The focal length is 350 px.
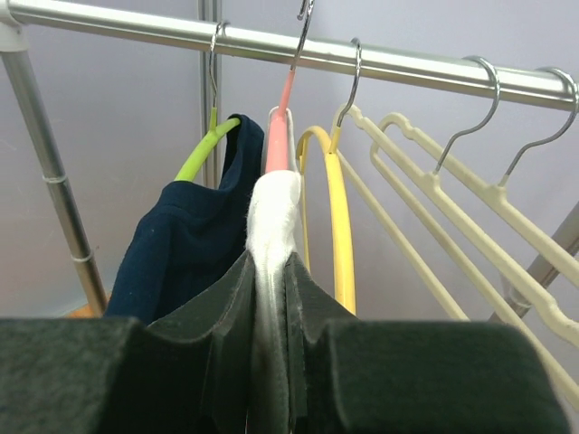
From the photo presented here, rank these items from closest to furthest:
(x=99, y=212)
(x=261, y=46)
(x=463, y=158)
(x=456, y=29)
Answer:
(x=261, y=46)
(x=456, y=29)
(x=463, y=158)
(x=99, y=212)

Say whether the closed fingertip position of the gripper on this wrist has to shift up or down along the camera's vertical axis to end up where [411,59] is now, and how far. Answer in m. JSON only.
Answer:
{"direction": "up", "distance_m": 0.118}

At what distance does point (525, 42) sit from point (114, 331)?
1.560 feet

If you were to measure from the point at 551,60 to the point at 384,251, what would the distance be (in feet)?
1.111

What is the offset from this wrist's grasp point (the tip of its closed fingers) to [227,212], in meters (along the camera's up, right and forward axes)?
(0.022, -0.036, 0.102)

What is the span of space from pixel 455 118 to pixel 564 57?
11.7 centimetres

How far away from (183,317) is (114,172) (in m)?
0.662

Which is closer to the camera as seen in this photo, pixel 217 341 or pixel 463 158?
pixel 217 341

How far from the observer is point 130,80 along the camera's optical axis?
1.971 ft

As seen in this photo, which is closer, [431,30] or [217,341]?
[217,341]

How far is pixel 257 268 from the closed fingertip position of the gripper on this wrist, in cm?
2.3

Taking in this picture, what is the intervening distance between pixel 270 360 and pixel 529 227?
0.209m

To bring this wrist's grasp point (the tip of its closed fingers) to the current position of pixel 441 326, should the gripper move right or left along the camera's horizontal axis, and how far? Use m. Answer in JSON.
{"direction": "right", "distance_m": 0.021}

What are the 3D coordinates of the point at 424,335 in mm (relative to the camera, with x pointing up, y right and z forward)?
(-11, 13, 33)

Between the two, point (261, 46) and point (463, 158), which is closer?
point (261, 46)

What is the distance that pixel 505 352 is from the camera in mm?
32

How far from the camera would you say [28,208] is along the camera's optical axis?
57.4 cm

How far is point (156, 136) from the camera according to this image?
68.9 centimetres

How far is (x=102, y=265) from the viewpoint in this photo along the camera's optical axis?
0.732m

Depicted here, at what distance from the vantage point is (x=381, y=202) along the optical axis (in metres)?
0.560

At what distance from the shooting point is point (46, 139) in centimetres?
34.4

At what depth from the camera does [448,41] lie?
0.422 metres

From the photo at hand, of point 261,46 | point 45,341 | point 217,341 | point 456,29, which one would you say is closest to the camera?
point 45,341

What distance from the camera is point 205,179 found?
2.709 ft

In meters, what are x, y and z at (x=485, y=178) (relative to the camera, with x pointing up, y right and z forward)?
(0.046, 0.250, 0.440)

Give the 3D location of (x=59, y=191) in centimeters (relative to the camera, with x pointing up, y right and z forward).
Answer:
(2.6, -24.7, 37.8)
